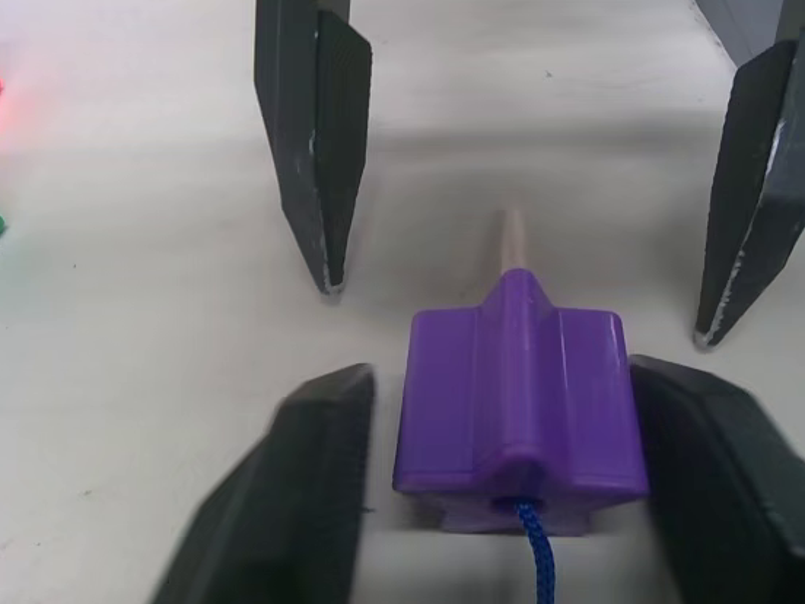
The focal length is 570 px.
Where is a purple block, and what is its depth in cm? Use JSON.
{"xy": [518, 413], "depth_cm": 7.0}
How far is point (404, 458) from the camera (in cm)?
7.7
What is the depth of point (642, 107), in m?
0.153
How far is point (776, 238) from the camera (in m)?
0.091
